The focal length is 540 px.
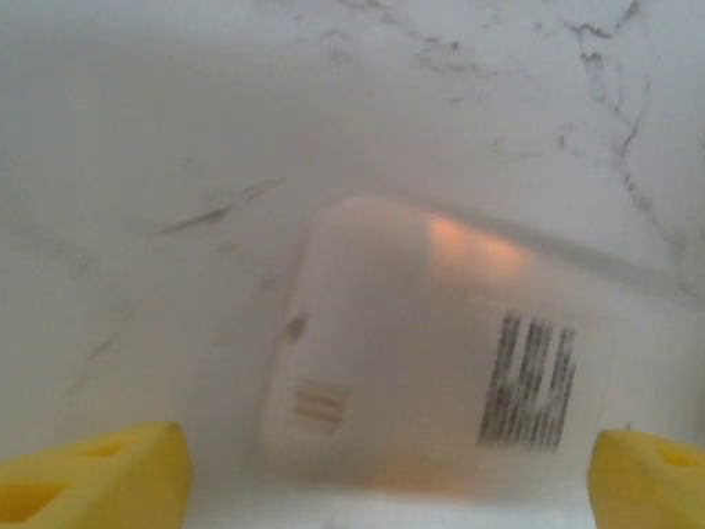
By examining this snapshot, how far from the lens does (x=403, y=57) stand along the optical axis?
0.117m

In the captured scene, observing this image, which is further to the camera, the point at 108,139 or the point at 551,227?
the point at 551,227

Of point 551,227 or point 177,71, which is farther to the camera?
point 551,227

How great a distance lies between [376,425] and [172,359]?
3.9 cm

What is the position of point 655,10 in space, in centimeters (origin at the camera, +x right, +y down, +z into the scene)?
(8.3, -7.0, 14.5)

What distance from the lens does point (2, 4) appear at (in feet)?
0.303

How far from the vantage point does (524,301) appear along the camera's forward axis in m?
0.108

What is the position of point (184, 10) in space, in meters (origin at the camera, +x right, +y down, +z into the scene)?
(-0.030, -0.046, 0.102)

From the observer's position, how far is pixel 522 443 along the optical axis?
4.21 inches

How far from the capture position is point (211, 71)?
0.340ft

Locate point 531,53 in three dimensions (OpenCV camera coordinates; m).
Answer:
(0.043, -0.051, 0.130)

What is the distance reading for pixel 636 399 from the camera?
122 mm

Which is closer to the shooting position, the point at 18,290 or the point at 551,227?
the point at 18,290

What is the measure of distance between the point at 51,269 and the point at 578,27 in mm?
130

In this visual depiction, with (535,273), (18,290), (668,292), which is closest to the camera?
(18,290)

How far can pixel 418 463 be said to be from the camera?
0.101m

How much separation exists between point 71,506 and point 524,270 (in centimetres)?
8.8

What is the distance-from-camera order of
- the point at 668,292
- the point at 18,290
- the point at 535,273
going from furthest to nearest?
the point at 668,292, the point at 535,273, the point at 18,290

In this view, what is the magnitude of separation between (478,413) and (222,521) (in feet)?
0.173

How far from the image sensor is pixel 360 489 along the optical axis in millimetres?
103

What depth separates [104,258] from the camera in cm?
9.6

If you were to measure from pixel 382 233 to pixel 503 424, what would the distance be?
0.147ft

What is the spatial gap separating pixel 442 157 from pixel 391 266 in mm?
35
